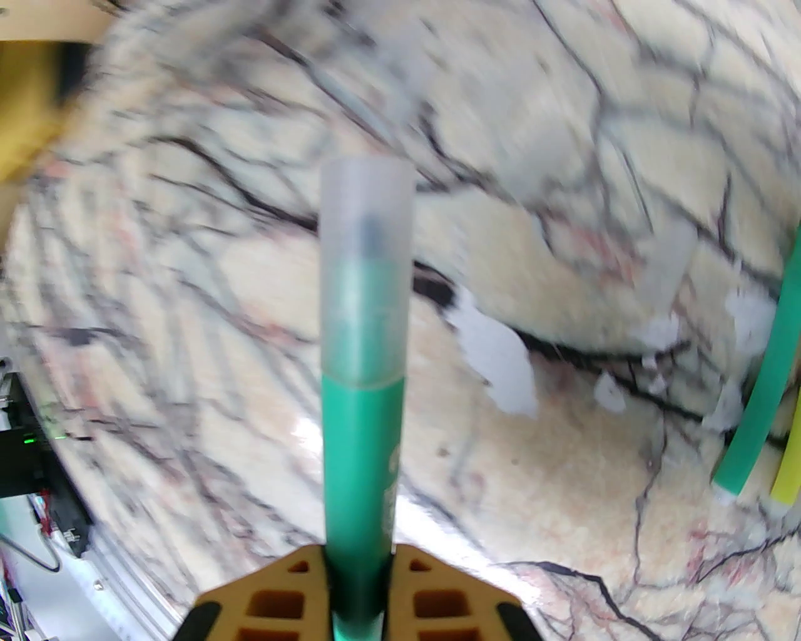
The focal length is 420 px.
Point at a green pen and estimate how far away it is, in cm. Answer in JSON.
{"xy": [368, 192], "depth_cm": 6.1}
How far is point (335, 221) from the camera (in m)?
0.06
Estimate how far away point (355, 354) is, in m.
0.07
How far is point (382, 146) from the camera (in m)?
0.17
